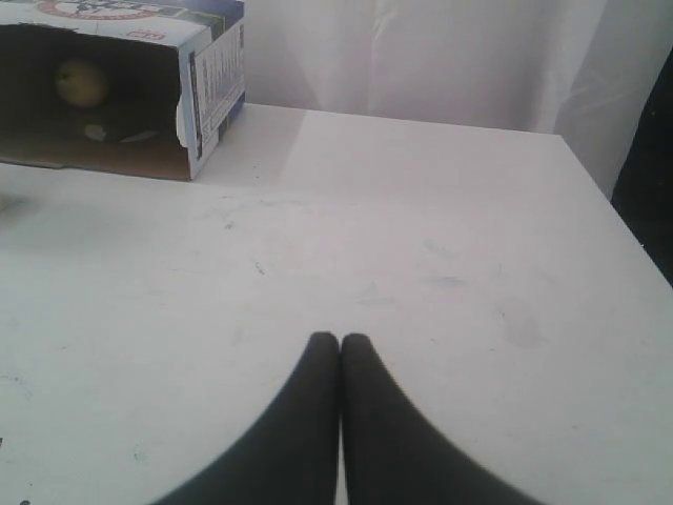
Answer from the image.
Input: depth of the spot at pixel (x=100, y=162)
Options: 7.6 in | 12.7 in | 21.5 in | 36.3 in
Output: 21.5 in
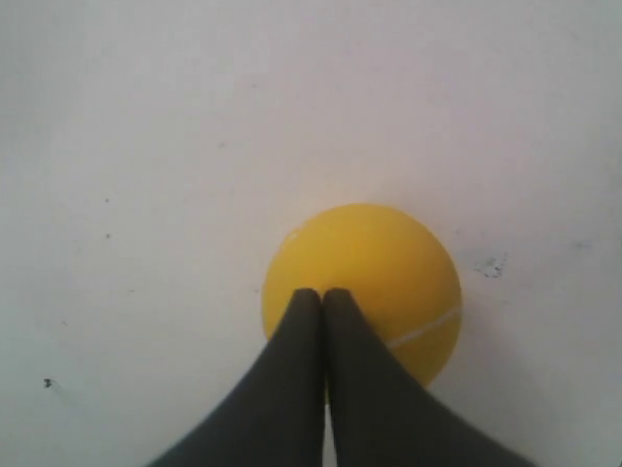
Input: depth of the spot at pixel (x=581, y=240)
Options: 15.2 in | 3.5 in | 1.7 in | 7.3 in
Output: 7.3 in
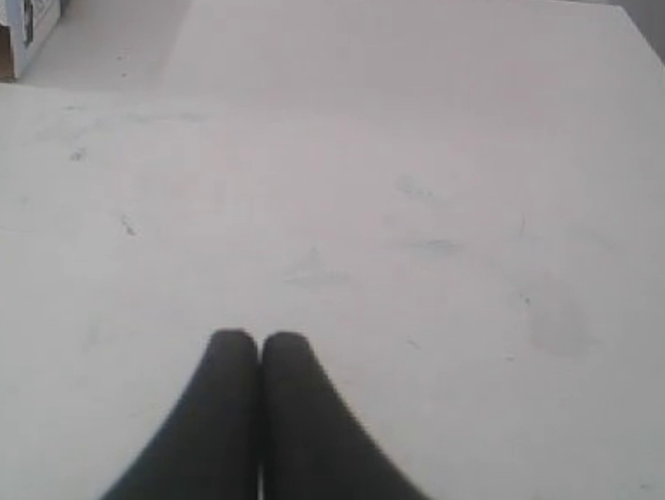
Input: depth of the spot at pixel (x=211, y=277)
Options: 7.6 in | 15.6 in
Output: 15.6 in
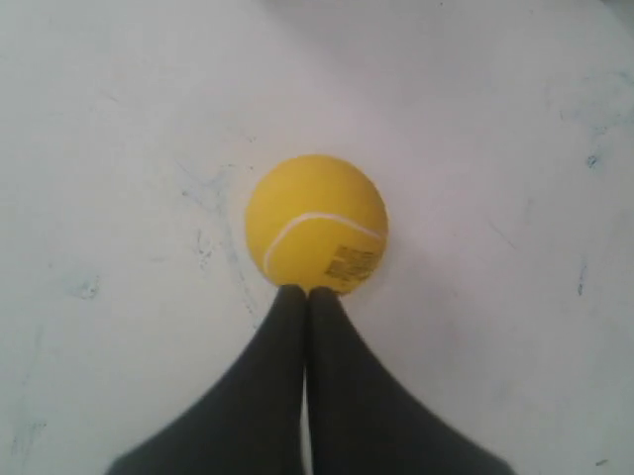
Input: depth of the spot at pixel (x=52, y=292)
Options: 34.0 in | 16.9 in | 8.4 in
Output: 8.4 in
